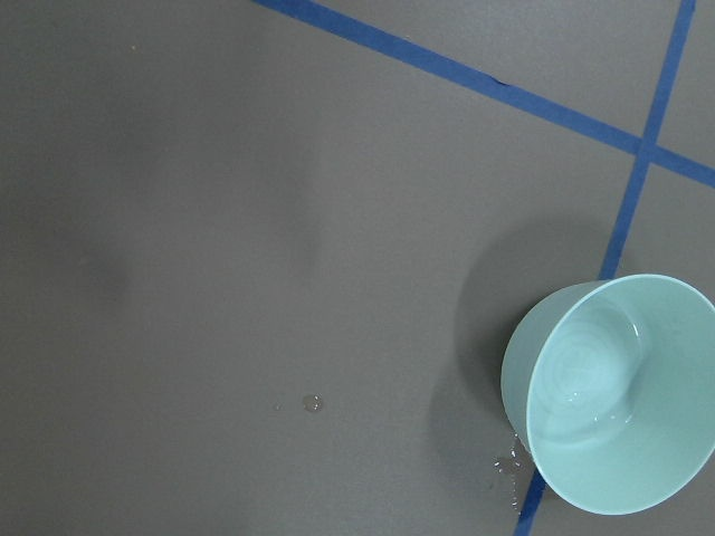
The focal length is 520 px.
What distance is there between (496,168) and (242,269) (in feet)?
0.451

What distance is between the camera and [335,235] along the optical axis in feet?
0.824

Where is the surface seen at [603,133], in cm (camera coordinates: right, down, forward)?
(13.2, -7.3, 27.7)

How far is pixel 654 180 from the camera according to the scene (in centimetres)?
28.8

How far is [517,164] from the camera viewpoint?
268 millimetres

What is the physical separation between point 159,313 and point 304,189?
0.288 feet

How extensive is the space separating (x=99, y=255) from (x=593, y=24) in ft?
0.882

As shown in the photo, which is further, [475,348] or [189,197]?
[475,348]

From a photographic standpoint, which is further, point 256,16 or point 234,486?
point 234,486

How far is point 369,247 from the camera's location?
256 millimetres

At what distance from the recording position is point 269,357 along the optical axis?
250 mm

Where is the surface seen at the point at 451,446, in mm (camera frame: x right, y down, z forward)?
(51, 94, 278)

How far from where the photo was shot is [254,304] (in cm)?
24.6

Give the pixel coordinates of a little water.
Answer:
(592, 404)

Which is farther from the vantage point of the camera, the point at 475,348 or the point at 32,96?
the point at 475,348

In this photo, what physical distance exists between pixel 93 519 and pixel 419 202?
216 mm

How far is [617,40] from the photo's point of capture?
0.896 feet

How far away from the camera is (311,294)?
0.251 meters
